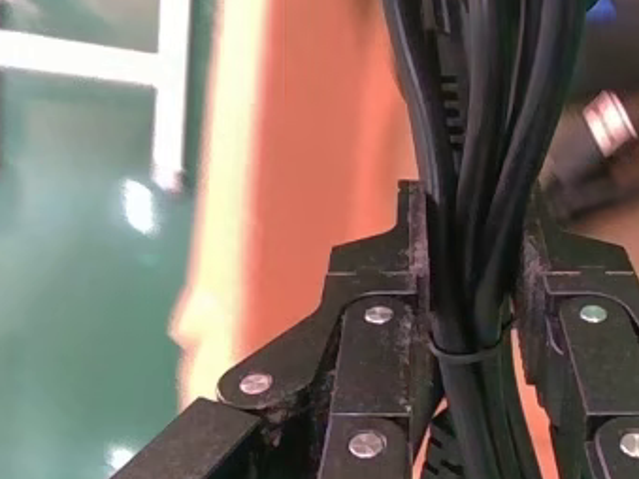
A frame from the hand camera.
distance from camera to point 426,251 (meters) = 0.137
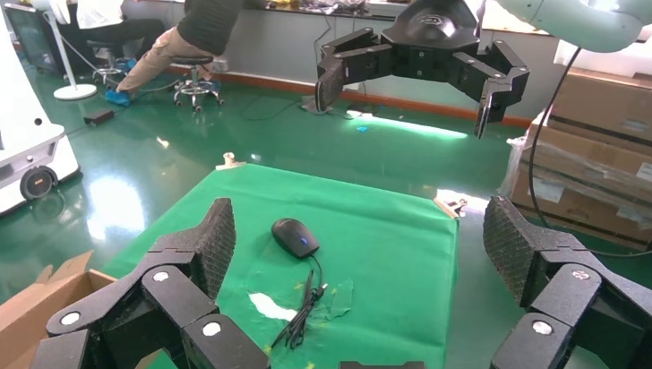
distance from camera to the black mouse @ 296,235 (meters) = 0.710
